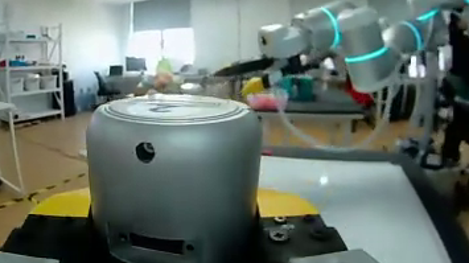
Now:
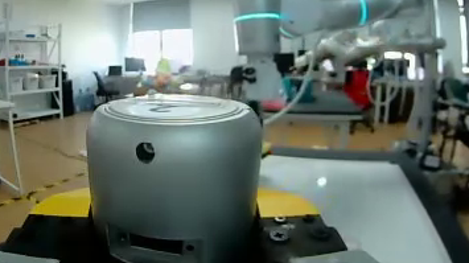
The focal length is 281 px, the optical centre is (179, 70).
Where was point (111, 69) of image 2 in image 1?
[112, 69]
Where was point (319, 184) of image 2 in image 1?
[320, 183]
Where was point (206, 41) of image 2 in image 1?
[207, 40]
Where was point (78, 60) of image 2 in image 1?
[79, 60]
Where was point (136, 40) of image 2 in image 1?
[137, 39]
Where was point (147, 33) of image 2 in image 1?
[148, 33]
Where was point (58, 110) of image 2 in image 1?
[59, 110]
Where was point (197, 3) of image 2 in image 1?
[198, 2]
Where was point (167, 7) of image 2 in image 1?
[167, 6]
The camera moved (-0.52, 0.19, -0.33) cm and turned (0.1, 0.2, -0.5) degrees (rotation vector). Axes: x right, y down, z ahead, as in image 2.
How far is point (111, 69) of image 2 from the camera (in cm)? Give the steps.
Match in image 1: (112, 69)
Lens distortion: small
Without the rotation = (112, 69) rotated by (-0.1, -0.2, 0.5) degrees = (111, 69)
Shift in x = 111 − 111 = 0 px, too small to triangulate
Depth ≈ 582.4 cm
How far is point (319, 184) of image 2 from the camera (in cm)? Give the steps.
Match in image 1: (320, 183)
Lens distortion: too large to triangulate
Depth ≈ 51.9 cm
